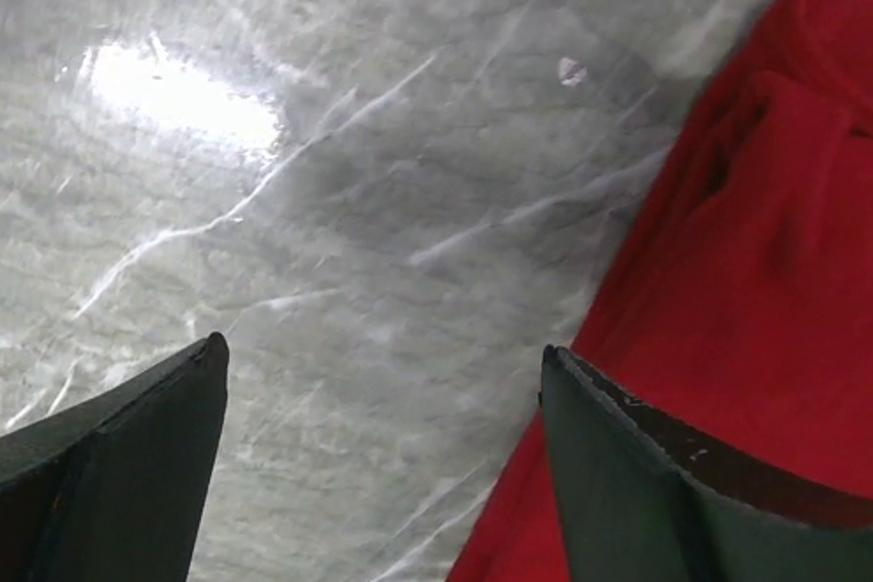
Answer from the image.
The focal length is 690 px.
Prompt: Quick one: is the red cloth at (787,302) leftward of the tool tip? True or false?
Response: False.

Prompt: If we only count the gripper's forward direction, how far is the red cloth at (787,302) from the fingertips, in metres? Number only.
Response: 0.031

